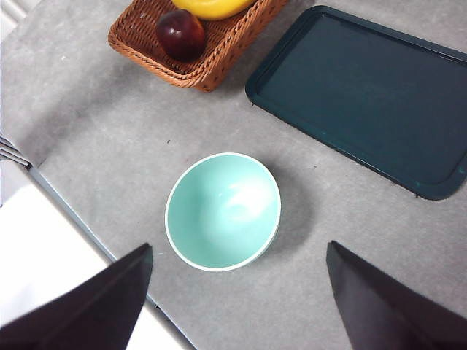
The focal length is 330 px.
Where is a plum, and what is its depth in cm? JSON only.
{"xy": [180, 34], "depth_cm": 42.9}
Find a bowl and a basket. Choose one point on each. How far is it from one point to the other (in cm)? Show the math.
Bowl: at (222, 211), depth ~ 37.6 cm
Basket: at (208, 62), depth ~ 39.0 cm
Difference in the image plane ~ 17.7 cm
Depth difference = 39.0 - 37.6 = 1.4 cm
Total distance = sqrt(difference in the image plane**2 + depth difference**2) = sqrt(17.7**2 + 1.4**2) = 17.8 cm
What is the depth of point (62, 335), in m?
0.071
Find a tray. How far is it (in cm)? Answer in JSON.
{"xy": [365, 94], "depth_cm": 37.8}
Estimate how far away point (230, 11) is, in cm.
45.1
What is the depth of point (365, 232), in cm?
32.6
